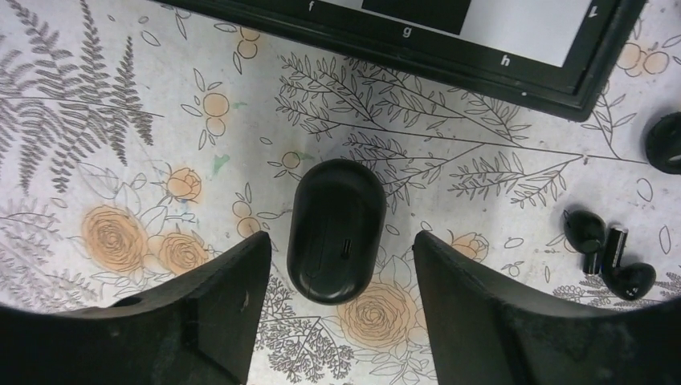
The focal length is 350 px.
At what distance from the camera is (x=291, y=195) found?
0.17 meters

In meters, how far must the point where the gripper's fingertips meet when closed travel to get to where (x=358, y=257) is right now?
0.01

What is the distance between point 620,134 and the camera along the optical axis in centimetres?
13.8

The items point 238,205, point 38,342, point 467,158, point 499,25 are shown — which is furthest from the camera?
point 238,205

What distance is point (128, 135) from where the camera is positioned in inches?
6.71

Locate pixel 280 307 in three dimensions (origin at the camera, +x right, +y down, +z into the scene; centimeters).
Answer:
(-3.4, 5.9, 18.4)

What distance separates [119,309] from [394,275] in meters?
0.12

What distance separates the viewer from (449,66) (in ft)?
0.40

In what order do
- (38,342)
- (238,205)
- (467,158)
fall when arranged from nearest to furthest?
(38,342), (467,158), (238,205)

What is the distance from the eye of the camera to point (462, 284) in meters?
0.09

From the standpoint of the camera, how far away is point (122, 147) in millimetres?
173

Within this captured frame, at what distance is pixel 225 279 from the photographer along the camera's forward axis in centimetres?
9.5

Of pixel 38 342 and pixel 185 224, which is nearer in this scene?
pixel 38 342

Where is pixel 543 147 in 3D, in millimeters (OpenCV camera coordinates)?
(83, -20, 144)

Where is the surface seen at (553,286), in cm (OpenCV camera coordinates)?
(9.7, 4.2, 15.9)

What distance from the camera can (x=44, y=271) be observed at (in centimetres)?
20.2

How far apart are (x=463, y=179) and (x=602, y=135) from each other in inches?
2.22

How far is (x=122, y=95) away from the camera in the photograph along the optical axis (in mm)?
165

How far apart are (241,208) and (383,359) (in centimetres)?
10.9

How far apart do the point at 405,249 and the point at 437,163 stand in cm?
4.3

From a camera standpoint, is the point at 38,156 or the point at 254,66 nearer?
the point at 254,66

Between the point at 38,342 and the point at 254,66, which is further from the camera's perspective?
the point at 254,66

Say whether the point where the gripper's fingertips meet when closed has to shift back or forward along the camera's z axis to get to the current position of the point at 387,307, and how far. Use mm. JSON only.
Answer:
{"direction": "forward", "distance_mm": 25}

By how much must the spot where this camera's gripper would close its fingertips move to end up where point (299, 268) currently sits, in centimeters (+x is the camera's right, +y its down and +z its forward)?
(-1.8, 1.3, 0.1)

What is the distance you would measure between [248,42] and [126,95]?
6.7 cm

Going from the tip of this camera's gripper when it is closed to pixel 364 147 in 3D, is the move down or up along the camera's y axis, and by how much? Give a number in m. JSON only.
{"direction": "up", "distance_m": 0.040}

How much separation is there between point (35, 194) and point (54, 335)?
197 mm
